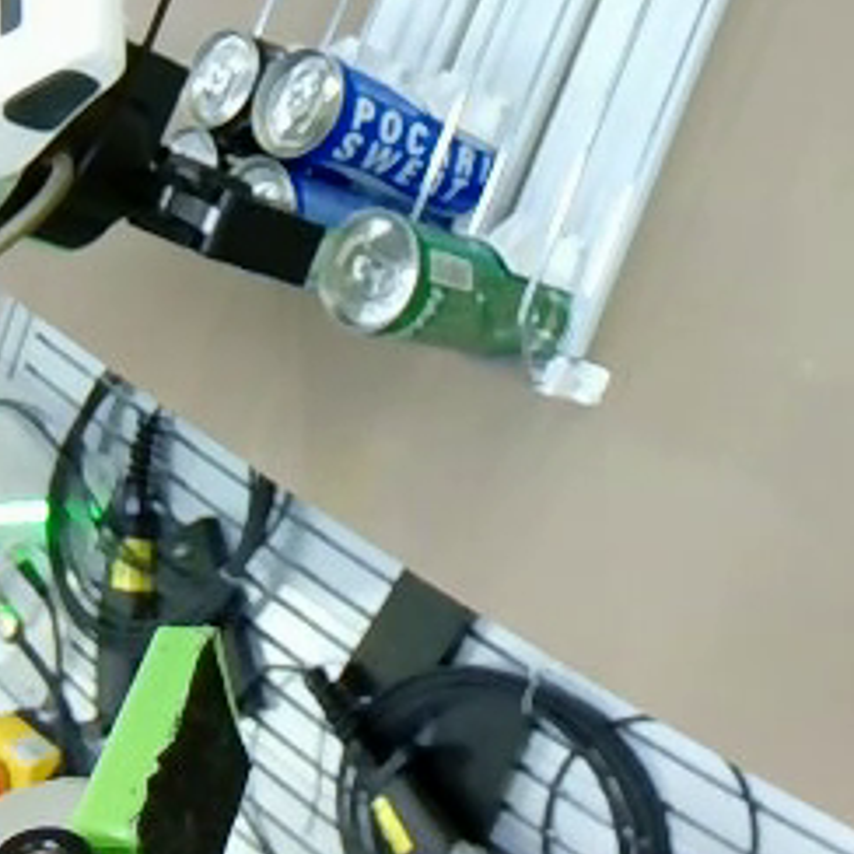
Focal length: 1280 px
**Question:** Do you know how wide the green can at x=400, y=281 is?
**Answer:** Just about 47 millimetres.

**Question:** Let me know the depth of the green can at x=400, y=281.
**Answer:** It's roughly 512 millimetres from the lens.

